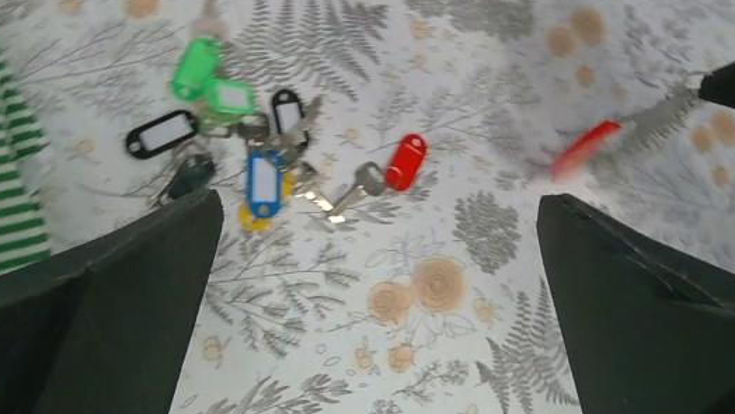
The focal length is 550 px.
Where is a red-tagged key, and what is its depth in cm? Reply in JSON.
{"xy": [407, 162], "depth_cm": 41.0}
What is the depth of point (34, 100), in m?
0.338
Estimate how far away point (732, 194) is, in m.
0.527
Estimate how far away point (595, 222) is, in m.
0.116
